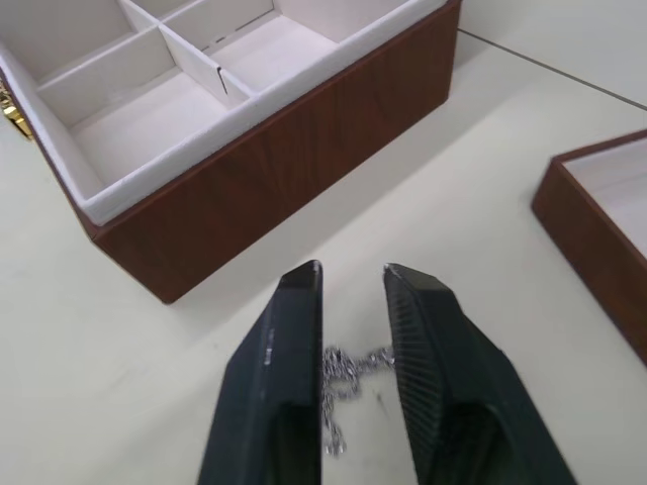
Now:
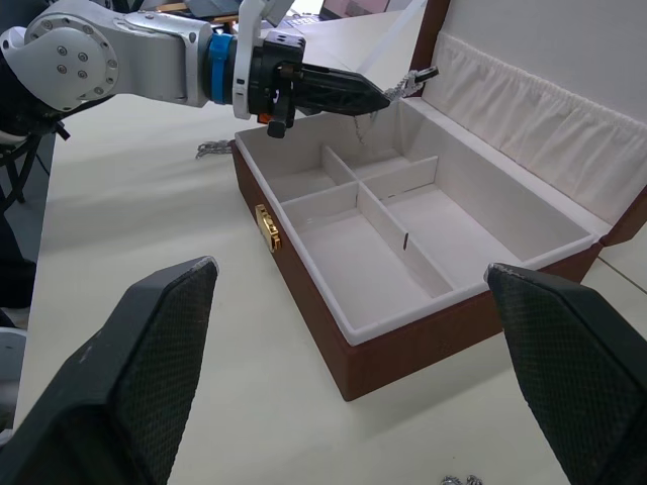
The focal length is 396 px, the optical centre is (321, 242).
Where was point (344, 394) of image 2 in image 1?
[159, 297]
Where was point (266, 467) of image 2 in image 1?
[61, 419]
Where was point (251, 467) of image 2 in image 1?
[41, 426]
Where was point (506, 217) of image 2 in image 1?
[356, 16]
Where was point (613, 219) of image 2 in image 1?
out of view
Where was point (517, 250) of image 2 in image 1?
hidden
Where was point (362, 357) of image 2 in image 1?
[123, 237]
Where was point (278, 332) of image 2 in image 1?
[79, 246]
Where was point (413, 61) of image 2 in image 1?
out of view
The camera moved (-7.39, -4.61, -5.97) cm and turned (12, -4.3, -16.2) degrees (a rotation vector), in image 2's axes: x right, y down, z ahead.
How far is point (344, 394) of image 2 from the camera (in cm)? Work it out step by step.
Same point in image 1: (159, 297)
Lens distortion: small
Corrected for the turn = (159, 297) rotated by (-12, 4.3, 16.2) degrees = (166, 336)
Parallax in x = 166 - 344 = -178 px
Pixels from centre = 166 - 321 = -155 px
Depth = (focal length × move right - pixels from centre × move ahead) / parallax = (396 × (-7.39) - (-155) × (-5.97)) / (-178) = (-2926.44 - 925.35) / (-178) = -3851.79 / (-178) = 21.6 cm
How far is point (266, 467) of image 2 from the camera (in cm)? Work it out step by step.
Same point in image 1: (61, 419)
Lens distortion: small
Corrected for the turn = (61, 419) rotated by (-12, 4.3, 16.2) degrees = (26, 432)
Parallax in x = 26 - 266 = -240 px
Pixels from centre = 26 - 321 = -295 px
Depth = (focal length × move right - pixels from centre × move ahead) / parallax = (396 × (-7.39) - (-295) × (-5.97)) / (-240) = (-2926.44 - 1761.15) / (-240) = -4687.59 / (-240) = 19.5 cm
